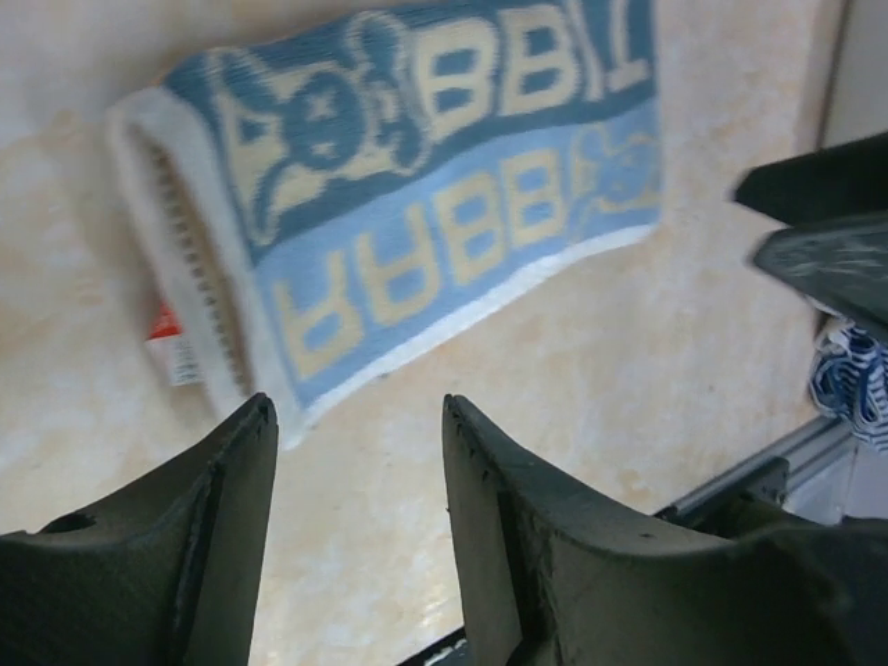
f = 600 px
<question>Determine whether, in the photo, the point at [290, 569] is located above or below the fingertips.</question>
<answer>below</answer>
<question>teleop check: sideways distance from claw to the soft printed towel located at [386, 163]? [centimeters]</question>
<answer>right 1.0</answer>
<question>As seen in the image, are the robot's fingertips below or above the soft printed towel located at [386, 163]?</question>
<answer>below</answer>
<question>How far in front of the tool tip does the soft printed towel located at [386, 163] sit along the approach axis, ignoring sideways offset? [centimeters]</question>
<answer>10.3</answer>
